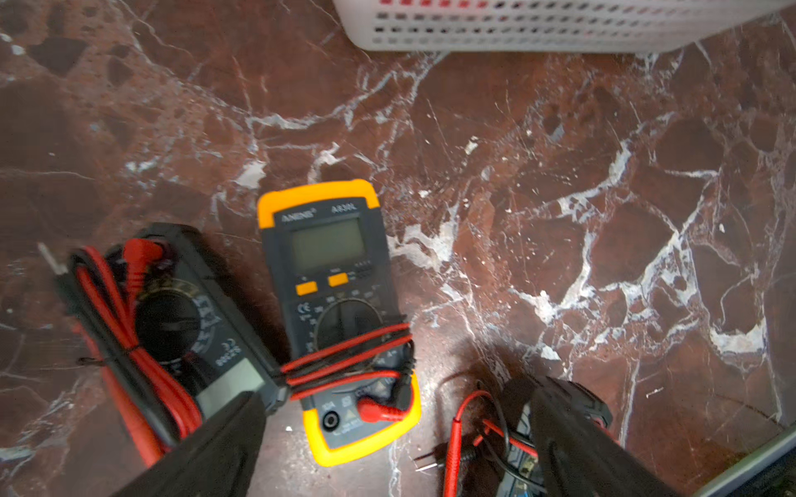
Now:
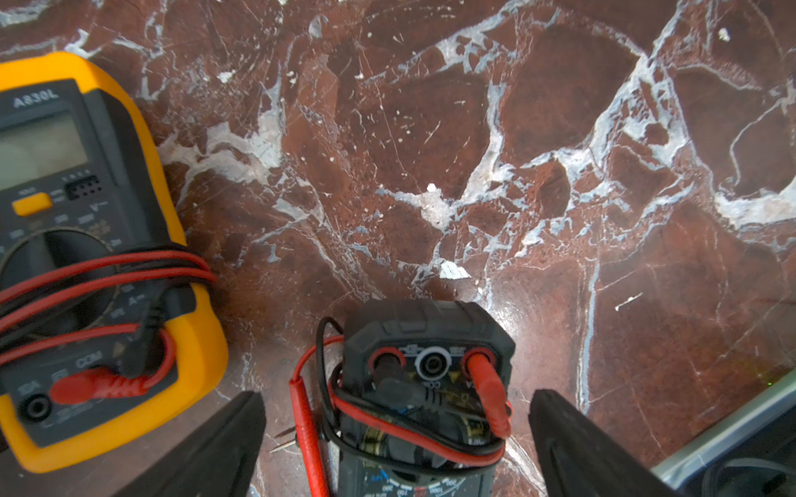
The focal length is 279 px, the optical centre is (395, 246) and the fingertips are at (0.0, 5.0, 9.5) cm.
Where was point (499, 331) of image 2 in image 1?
[607, 409]
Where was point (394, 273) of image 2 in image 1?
[512, 348]
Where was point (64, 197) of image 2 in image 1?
[355, 277]
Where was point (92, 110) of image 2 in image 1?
[374, 220]
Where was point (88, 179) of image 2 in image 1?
[368, 267]
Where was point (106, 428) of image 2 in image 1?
[368, 440]
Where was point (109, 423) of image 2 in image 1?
[370, 437]
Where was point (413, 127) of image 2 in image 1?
[537, 250]
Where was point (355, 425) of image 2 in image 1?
[519, 459]
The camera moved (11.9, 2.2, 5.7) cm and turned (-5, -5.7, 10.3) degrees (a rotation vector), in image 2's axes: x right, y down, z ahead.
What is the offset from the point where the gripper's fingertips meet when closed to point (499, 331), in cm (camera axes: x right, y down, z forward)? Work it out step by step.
In image 1: (607, 409)
Lens distortion: small
Without the rotation = (607, 409) rotated by (5, 5.7, -10.3) degrees = (670, 347)
Disparity in x = 670 − 499 = 171 px
Pixels from centre = 670 − 395 = 275 px
Depth = (focal length × move right − pixels from centre × move ahead) / disparity = (279 × 11.9 − 275 × 5.7) / 171 = (3320.1 − 1567.5) / 171 = 1752.6 / 171 = 10.2 cm
Right of the camera ≈ 3.8 cm
Down from the camera ≈ 2.9 cm
Offset = (right, down, depth) − fingertips = (3.8, 2.9, 10.2) − (0.0, 5.0, 9.5) = (3.8, -2.1, 0.7) cm
Would closing now pinch that exact spot? no
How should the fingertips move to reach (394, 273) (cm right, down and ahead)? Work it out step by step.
In image 1: (512, 348)
Lens distortion: small
Without the rotation = (512, 348) rotated by (5, 5.7, -10.3) degrees = (558, 300)
Disparity in x = 558 − 394 = 164 px
Pixels from centre = 558 − 395 = 163 px
Depth = (focal length × move right − pixels from centre × move ahead) / disparity = (279 × 11.9 − 163 × 5.7) / 164 = (3320.1 − 929.1) / 164 = 2391 / 164 = 14.6 cm
Right of the camera = (x − centre x) × depth / focal length = (394 − 395) × 14.6 / 279 = -0.1 cm
Down from the camera = (y − centre y) × depth / focal length = (273 − 246) × 14.6 / 279 = 1.4 cm
Offset = (right, down, depth) − fingertips = (-0.1, 1.4, 14.6) − (0.0, 5.0, 9.5) = (-0.1, -3.6, 5.1) cm
Would closing now pinch that exact spot? no
